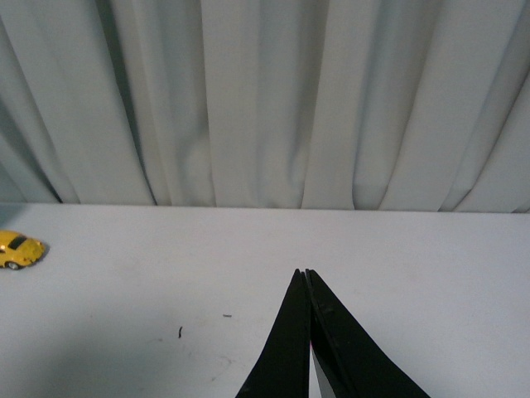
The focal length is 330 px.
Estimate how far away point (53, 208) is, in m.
0.573
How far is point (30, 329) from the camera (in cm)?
37.1
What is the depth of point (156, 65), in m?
0.401
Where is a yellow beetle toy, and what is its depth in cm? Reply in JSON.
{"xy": [20, 249], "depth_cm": 43.2}
